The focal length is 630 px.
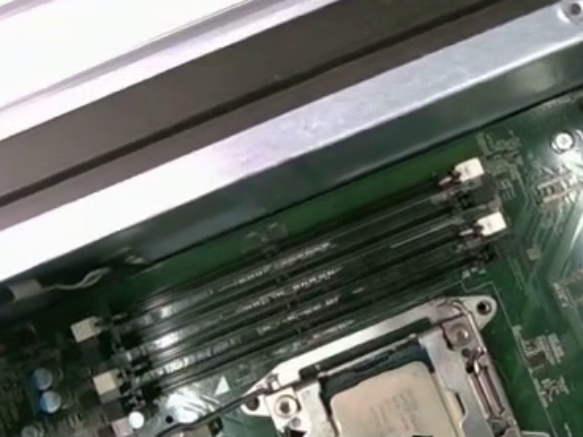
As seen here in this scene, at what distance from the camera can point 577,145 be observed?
0.23m

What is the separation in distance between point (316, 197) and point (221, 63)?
0.15 m

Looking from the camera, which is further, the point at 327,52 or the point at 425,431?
the point at 425,431

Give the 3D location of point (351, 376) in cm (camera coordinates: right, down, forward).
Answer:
(2.2, 5.8, 23.0)

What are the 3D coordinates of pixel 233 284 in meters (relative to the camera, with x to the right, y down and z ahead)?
(-0.021, 0.025, 0.240)

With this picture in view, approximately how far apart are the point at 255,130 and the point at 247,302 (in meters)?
0.16

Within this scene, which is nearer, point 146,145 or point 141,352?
point 146,145

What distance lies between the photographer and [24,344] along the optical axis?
0.822 feet

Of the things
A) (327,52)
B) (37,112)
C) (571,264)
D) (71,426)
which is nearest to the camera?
(327,52)

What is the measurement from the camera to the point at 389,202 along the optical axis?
23.3cm

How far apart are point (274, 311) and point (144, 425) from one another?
6.4cm

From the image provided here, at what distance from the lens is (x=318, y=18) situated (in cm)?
8.8

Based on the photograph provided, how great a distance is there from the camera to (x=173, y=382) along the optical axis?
0.24 m

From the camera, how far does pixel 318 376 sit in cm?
23.0

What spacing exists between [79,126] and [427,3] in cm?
5.2

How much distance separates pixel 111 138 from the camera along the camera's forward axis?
0.09 metres

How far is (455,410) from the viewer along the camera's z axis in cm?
22.3

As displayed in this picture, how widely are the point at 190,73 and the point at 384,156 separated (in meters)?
0.14

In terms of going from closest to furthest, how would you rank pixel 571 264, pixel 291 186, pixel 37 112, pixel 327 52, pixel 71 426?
pixel 327 52
pixel 291 186
pixel 571 264
pixel 71 426
pixel 37 112

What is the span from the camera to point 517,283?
228 millimetres

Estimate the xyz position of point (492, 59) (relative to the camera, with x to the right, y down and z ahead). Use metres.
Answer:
(0.028, -0.023, 0.086)

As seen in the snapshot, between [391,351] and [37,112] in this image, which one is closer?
[391,351]
